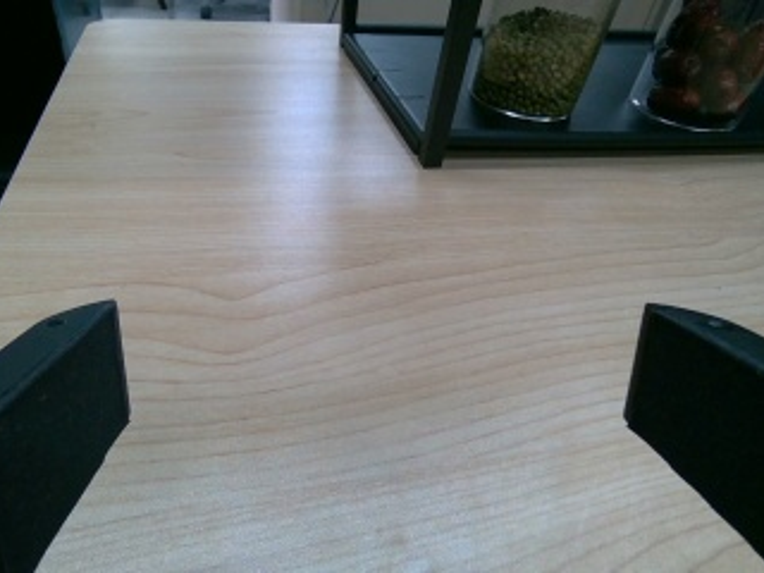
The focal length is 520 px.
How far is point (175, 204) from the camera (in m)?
0.224
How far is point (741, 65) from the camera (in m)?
0.289
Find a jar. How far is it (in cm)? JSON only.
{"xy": [543, 37], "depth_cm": 27.5}
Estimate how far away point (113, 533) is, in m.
0.120
